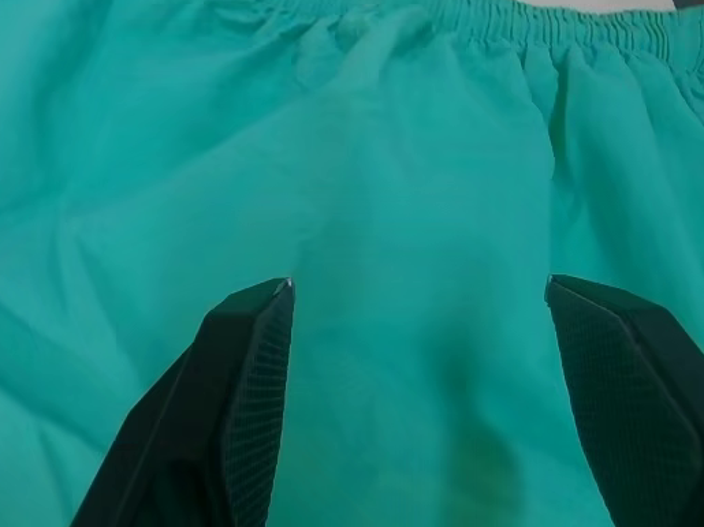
**Judging from the image, how far is the point at x=495, y=258 from the point at x=619, y=213?
a. 3.2 cm b. 6.4 cm c. 2.2 cm d. 4.5 cm**
d. 4.5 cm

**What is the distance between the camera and the point at x=163, y=33?
a. 12.1 cm b. 18.0 cm c. 26.7 cm d. 8.2 cm**
b. 18.0 cm

**What's the camera's distance to the point at x=495, y=258?
a. 13.5 cm b. 9.0 cm c. 20.2 cm d. 30.3 cm**
a. 13.5 cm

**Calculate the distance from the point at x=477, y=3 to the point at x=63, y=246.
a. 15.4 cm b. 9.0 cm c. 5.3 cm**
a. 15.4 cm

